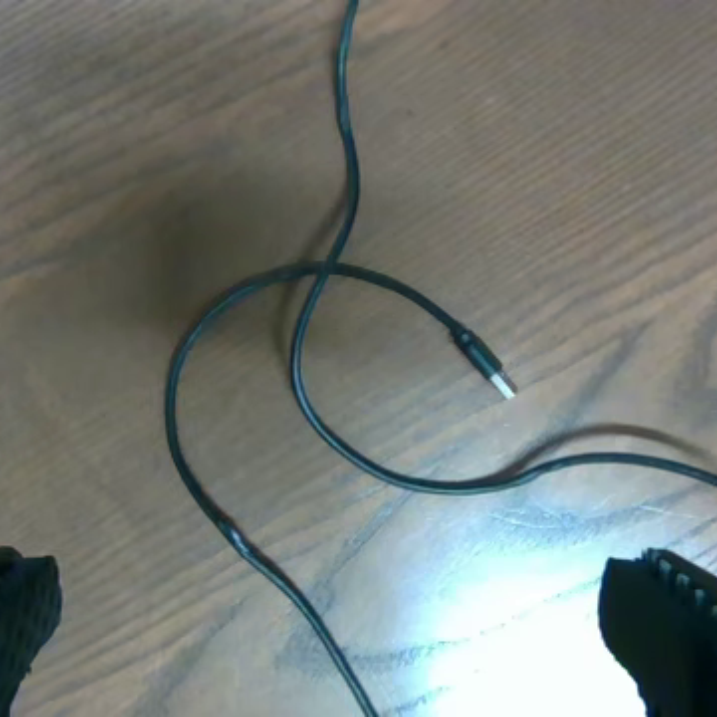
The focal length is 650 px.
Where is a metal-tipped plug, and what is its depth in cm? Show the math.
Location: (477, 351)
Opposite edges: (458, 329), (513, 394)
Size in the image = √((513 - 458)² + (394 - 329)²) = 85 px
Physical size ≈ 3.9 cm
Depth = focal length · physical size / size in the image = 650 · 3.9 / 85 = 29.8 cm
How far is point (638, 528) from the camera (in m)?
0.28
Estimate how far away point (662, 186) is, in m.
0.30
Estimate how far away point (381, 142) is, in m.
0.31
